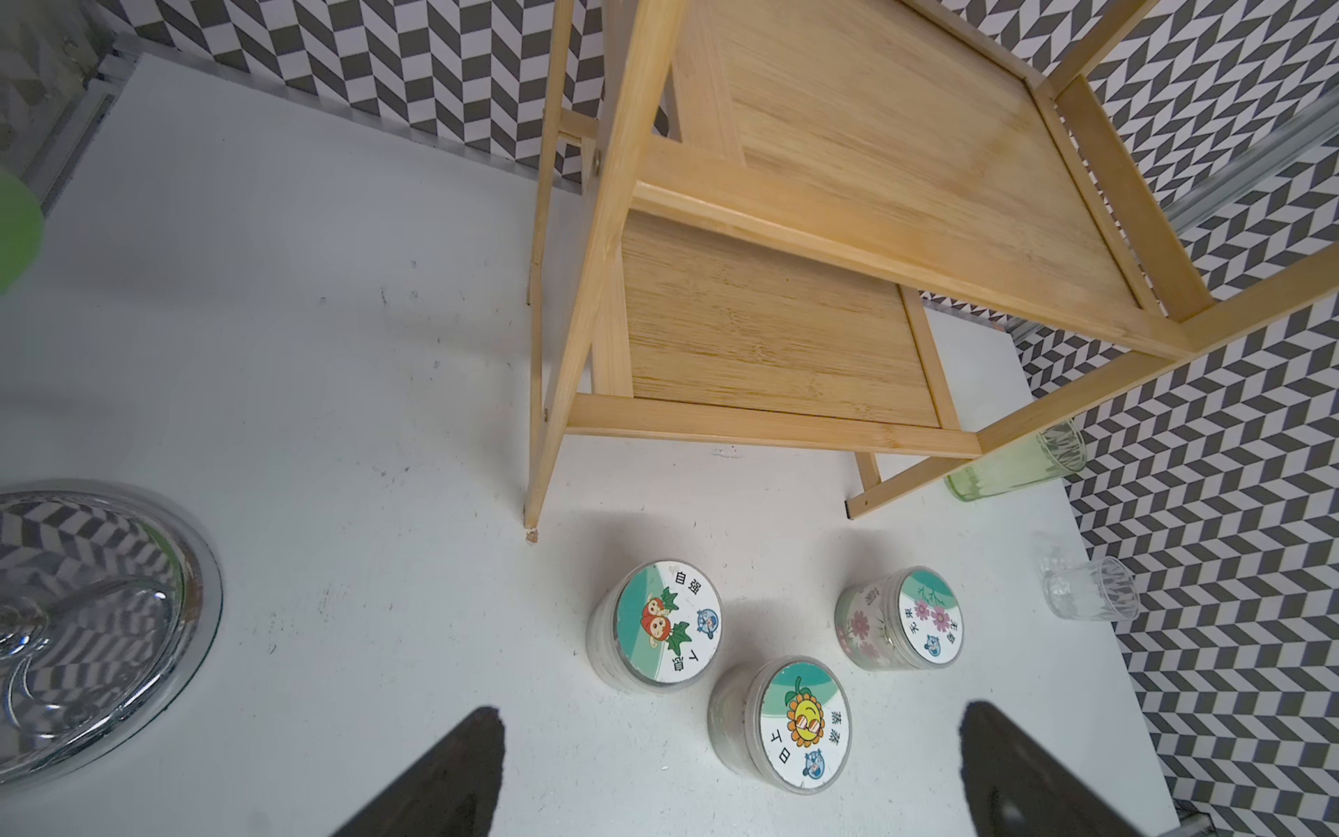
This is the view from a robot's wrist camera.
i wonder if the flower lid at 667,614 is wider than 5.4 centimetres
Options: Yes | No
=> Yes
